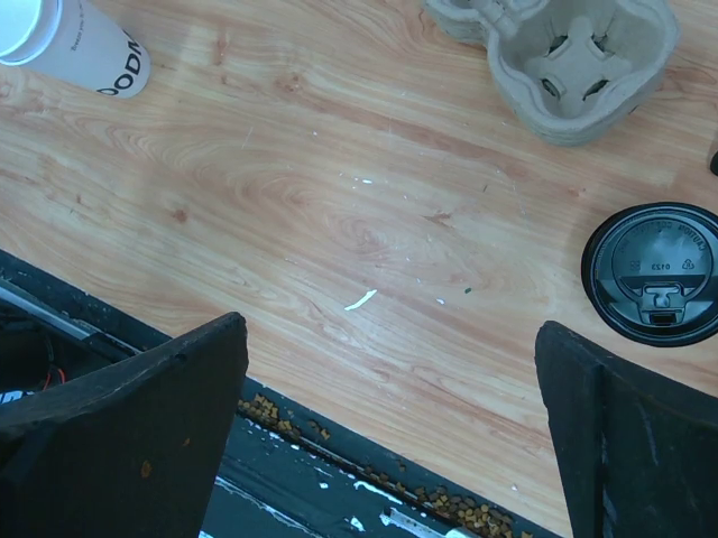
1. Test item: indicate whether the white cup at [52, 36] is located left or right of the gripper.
left
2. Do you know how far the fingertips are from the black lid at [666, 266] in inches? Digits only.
9.2
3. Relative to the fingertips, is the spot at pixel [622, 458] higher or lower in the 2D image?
lower
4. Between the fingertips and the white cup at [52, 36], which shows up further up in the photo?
the white cup at [52, 36]
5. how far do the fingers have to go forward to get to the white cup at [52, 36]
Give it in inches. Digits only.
12.0
